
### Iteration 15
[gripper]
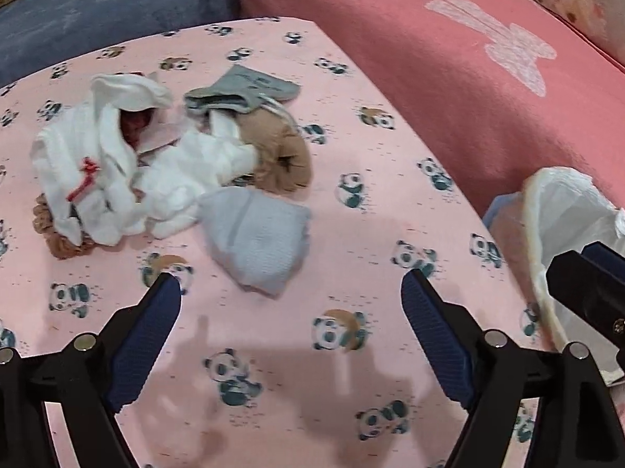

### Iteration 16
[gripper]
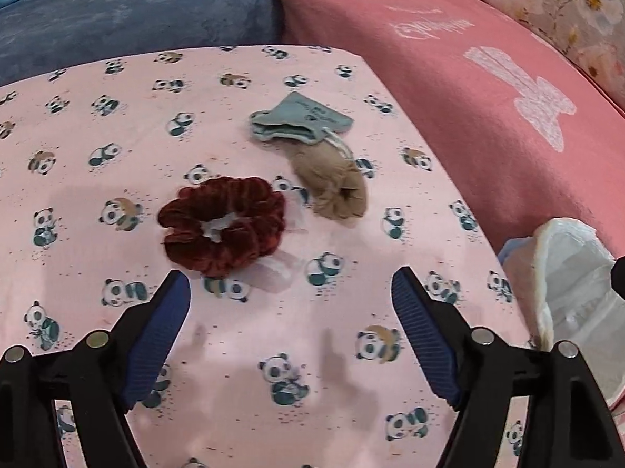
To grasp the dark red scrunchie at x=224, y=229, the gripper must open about 8.7 centimetres.
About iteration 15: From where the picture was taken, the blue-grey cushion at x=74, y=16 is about 41.3 centimetres away.
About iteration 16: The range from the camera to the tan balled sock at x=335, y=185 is 24.1 centimetres.
